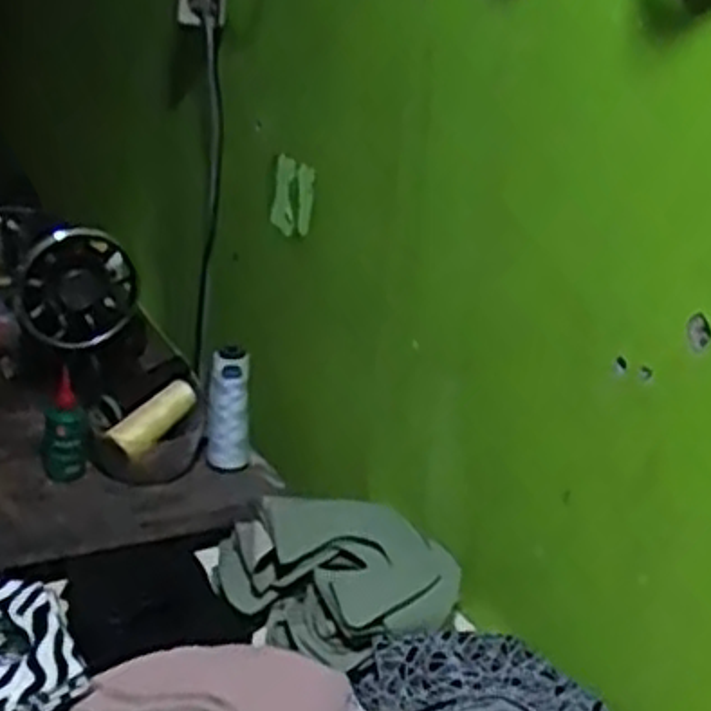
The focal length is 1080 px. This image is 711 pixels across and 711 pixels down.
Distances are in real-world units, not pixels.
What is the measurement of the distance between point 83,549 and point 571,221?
1.853 feet

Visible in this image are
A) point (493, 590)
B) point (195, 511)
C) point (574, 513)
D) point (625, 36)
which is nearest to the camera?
point (625, 36)

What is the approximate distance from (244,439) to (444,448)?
0.905ft

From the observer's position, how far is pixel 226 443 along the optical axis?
113.3 cm

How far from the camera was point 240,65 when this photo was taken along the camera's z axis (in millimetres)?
1191

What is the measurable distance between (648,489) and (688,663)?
11.9 cm

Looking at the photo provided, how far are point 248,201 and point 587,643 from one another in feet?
2.082

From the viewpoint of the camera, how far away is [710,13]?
649mm

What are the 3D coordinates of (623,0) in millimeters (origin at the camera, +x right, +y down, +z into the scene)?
(173, -230, 703)

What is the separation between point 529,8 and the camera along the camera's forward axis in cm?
77.5

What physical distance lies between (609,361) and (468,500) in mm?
226

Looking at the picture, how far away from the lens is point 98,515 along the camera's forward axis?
3.491ft

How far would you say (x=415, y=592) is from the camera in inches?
34.55

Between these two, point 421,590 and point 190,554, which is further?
point 190,554

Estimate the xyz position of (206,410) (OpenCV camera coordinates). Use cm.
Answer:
(-15.7, 5.8, 113.7)

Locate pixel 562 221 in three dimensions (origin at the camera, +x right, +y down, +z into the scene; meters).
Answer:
(0.148, -0.096, 0.780)

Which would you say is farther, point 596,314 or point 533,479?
point 533,479

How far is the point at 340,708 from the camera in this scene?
0.747m

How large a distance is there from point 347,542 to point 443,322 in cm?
20.4

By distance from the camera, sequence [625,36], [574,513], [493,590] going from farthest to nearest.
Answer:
[493,590] > [574,513] > [625,36]

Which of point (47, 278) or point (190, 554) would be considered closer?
point (190, 554)

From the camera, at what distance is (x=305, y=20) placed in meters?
1.110

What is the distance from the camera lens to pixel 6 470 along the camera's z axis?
3.605 feet
